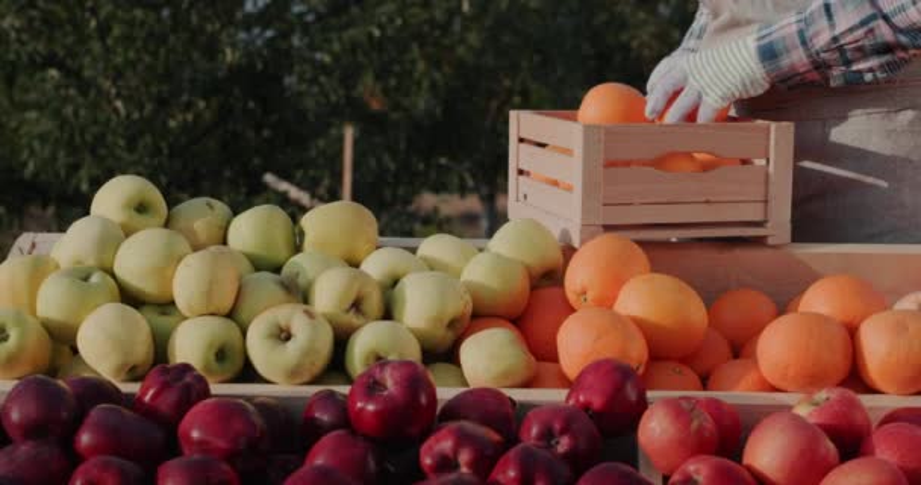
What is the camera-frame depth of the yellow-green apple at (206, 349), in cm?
217.0
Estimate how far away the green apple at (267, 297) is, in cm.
227.5
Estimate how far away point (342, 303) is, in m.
2.268
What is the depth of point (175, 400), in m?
1.800
